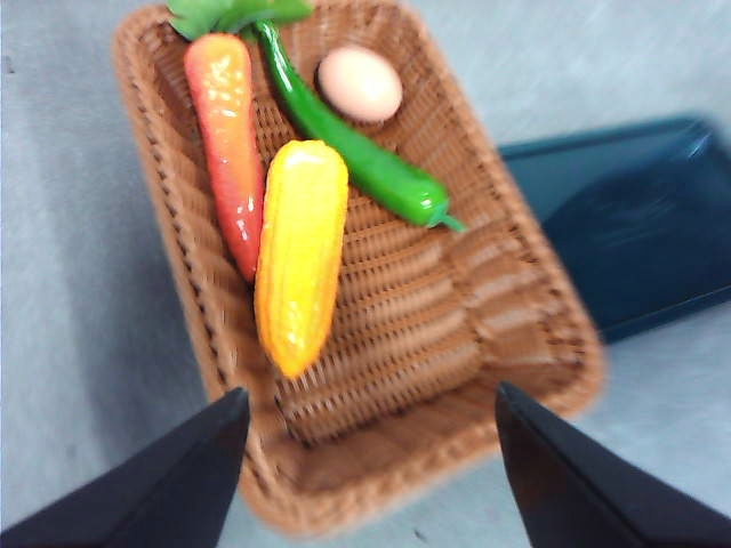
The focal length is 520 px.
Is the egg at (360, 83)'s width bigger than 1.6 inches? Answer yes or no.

yes

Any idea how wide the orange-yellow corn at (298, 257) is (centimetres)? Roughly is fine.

~4 centimetres

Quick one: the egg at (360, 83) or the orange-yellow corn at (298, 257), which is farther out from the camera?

the egg

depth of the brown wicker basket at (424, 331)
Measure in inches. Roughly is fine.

~13 inches

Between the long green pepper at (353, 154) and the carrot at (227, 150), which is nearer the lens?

the carrot

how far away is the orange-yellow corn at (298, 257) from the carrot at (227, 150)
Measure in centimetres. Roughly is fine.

~8 centimetres

